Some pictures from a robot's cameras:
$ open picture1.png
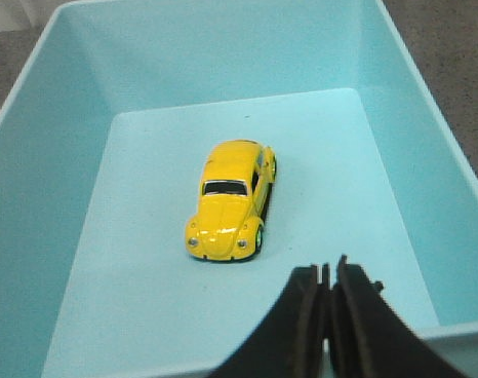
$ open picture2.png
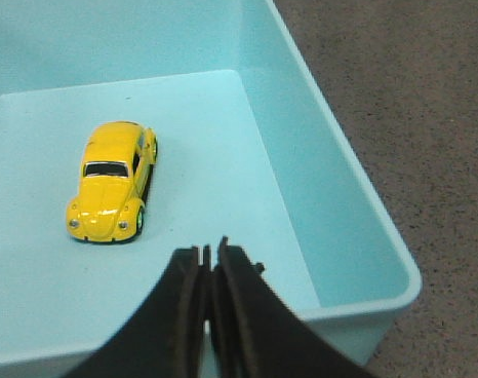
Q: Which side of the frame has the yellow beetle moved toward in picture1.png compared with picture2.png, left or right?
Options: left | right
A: right
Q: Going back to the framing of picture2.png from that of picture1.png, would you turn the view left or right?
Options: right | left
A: right
